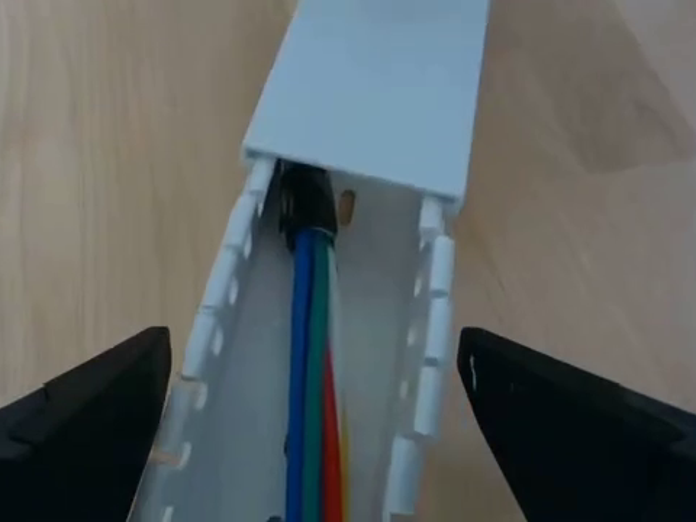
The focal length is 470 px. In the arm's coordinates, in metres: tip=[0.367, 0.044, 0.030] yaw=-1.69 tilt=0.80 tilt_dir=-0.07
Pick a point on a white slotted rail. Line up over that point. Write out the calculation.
White slotted rail: pixel (225, 290)
Going straight down, the gripper lands at: (321, 360)
Error right in the image ≈ -0.021 m
Error up in the image ≈ 0.011 m
Image right, in the arm's axes = (cos(yaw), sin(yaw)) = (cos(-1.69), sin(-1.69)) = (-0.119, -0.993)
Image up, in the arm's axes = (-sin(yaw), cos(yaw)) = (0.993, -0.119)
Move = error right × image right + error up × image up = -0.021 × (-0.119, -0.993) + 0.011 × (0.993, -0.119) = (0.013, 0.020) m
New position = tip + move = (0.367, 0.044) + (0.013, 0.020) = (0.380, 0.064) m
Length of the move = √(0.013² + 0.020²) = 0.024 m
Lined up before moving (within 0.02 m)? 0.024 ≥ 0.02, so no
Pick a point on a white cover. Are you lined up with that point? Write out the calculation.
White cover: pixel (382, 87)
Going straight down, the gripper lands at: (321, 360)
Error right in the image ≈ 0.017 m
Error up in the image ≈ 0.066 m
Image right, in the arm's axes = (cos(yaw), sin(yaw)) = (cos(-1.69), sin(-1.69)) = (-0.119, -0.993)
Image up, in the arm's axes = (-sin(yaw), cos(yaw)) = (0.993, -0.119)
Move = error right × image right + error up × image up = 0.017 × (-0.119, -0.993) + 0.066 × (0.993, -0.119) = (0.064, -0.025) m
New position = tip + move = (0.367, 0.044) + (0.064, -0.025) = (0.431, 0.019) m
Length of the move = √(0.064² + (-0.025)²) = 0.069 m
Lined up (within 0.02 m)? 0.069 ≥ 0.02, so no
